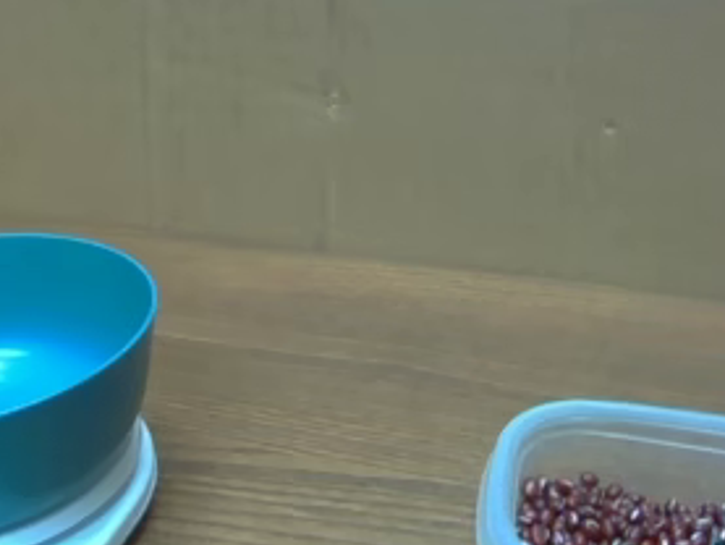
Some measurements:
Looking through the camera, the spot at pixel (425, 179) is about 63 centimeters away.
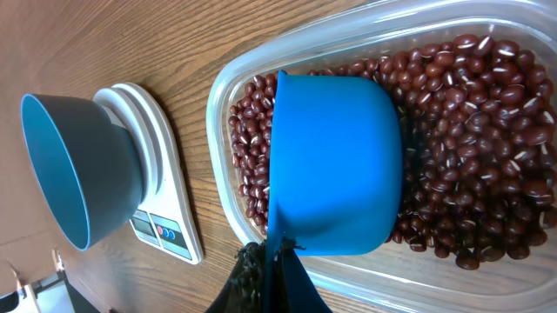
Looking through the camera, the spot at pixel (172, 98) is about 30 centimeters away.
